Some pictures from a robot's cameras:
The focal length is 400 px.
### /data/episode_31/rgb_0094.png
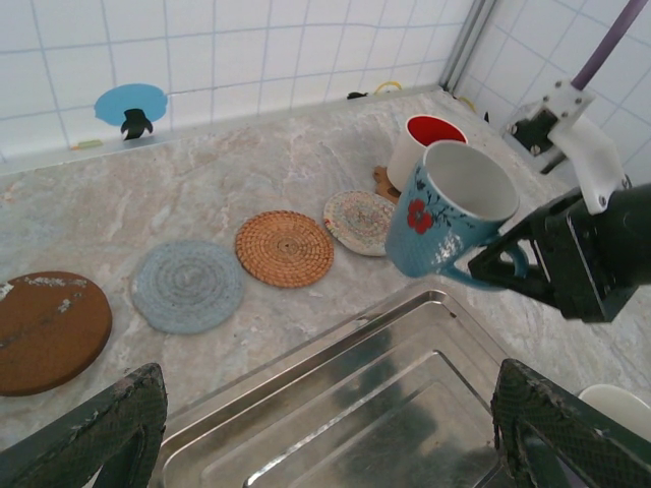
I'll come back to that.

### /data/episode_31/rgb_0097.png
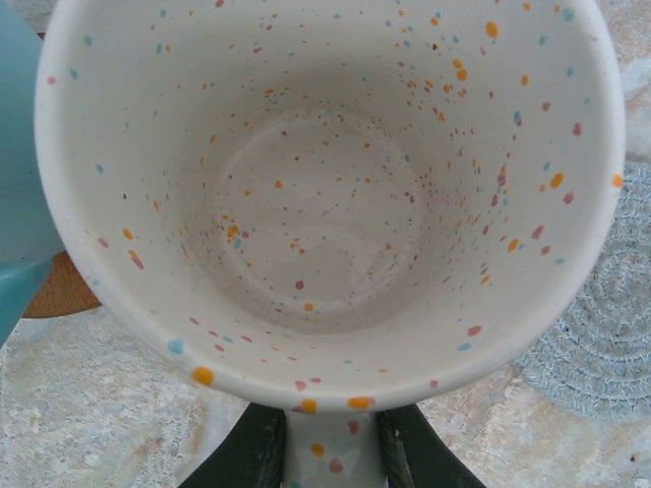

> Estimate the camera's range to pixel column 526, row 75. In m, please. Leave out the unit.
0.074
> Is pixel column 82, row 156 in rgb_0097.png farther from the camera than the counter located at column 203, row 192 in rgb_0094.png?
no
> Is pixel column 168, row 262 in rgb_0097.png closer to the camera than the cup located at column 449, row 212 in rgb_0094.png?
yes
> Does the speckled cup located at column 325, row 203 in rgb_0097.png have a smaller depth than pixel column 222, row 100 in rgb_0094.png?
yes
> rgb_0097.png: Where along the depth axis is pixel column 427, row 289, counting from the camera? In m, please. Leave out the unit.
0.108
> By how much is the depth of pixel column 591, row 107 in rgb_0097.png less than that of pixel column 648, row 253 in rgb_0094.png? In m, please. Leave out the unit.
0.140
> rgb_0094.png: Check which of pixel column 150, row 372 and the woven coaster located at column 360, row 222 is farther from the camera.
woven coaster located at column 360, row 222
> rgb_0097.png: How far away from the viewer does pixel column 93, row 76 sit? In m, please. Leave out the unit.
0.063
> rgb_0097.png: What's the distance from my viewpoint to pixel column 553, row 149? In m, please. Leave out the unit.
0.070
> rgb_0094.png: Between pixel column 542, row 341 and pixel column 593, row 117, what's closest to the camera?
pixel column 542, row 341
